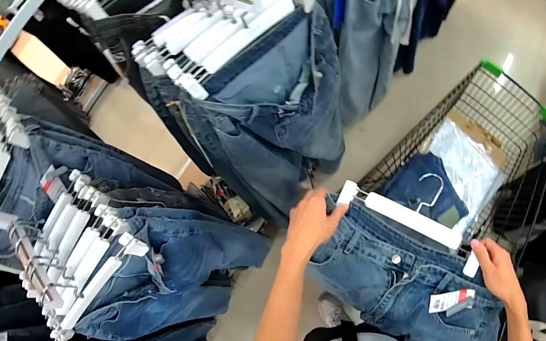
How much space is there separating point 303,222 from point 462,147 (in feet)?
2.812

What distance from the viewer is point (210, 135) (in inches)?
28.11

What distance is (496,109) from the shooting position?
0.924 meters

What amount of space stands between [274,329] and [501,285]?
1.263 ft

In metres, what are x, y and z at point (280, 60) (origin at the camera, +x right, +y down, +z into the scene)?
(0.010, -0.231, 0.620)

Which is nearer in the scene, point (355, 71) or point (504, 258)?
point (504, 258)

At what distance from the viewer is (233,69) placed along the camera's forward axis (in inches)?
21.99

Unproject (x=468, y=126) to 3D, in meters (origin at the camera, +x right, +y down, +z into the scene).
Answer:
(0.765, -0.200, 1.041)

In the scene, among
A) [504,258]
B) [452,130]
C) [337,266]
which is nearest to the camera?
[504,258]

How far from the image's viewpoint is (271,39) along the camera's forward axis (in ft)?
1.864

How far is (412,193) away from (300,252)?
672 millimetres

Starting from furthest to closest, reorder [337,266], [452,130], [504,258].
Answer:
1. [452,130]
2. [337,266]
3. [504,258]

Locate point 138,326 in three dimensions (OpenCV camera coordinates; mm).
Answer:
(-402, 421, 732)

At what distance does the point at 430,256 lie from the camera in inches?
19.86

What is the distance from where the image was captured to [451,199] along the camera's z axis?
92.2 cm

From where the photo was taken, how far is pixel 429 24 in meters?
1.467

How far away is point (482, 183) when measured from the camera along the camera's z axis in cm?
97.3

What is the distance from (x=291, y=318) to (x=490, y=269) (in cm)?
34.7

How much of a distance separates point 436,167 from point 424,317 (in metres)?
0.675

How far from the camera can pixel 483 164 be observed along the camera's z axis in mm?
981

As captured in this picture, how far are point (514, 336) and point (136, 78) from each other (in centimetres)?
90.6
